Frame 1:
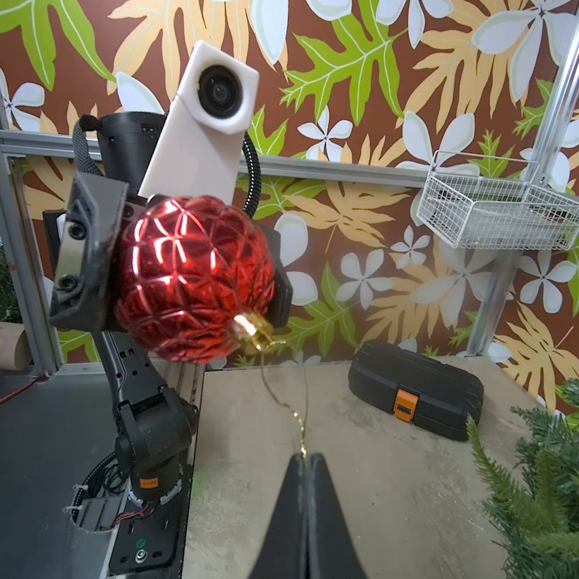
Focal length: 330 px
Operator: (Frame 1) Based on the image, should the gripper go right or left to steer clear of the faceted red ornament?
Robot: Right.
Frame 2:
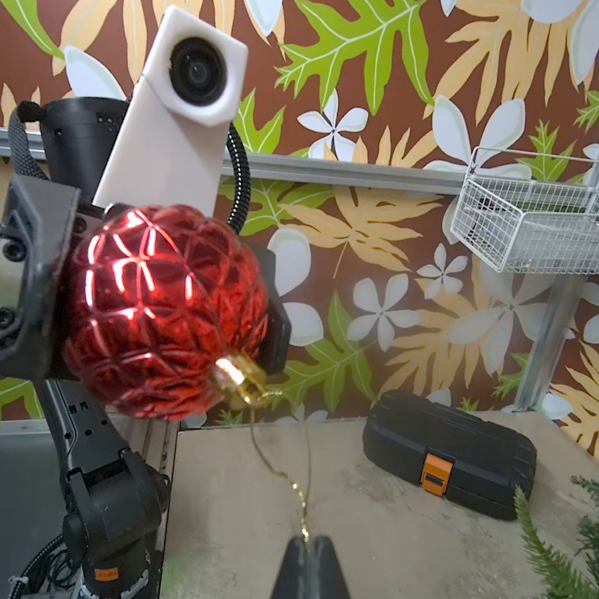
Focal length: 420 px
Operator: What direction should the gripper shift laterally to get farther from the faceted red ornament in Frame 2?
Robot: Right.
